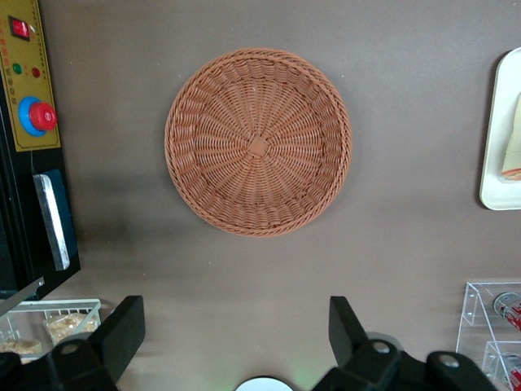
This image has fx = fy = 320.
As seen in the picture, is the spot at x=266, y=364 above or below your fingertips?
below
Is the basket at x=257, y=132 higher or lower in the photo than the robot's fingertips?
higher
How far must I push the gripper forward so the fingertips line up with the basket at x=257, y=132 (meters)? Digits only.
0.386
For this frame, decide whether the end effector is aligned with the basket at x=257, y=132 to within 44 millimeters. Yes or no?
no
